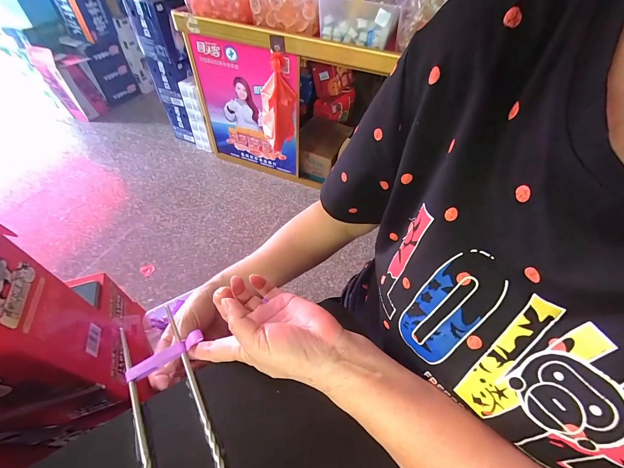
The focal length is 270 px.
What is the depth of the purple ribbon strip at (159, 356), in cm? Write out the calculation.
Endpoints: (126, 379), (202, 334)
Actual size ≈ 8.6 cm
Size in pixels = √((202 - 126)² + (379 - 334)²) = 88 px
Depth = focal length × actual size / size in pixels = 270 × 8.6 / 88 = 26.4 cm
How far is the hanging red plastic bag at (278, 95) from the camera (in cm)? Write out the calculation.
Endpoints: (281, 53), (273, 152)
Actual size ≈ 44.4 cm
Size in pixels = √((281 - 273)² + (152 - 53)²) = 99 px
Depth = focal length × actual size / size in pixels = 270 × 44.4 / 99 = 121.1 cm
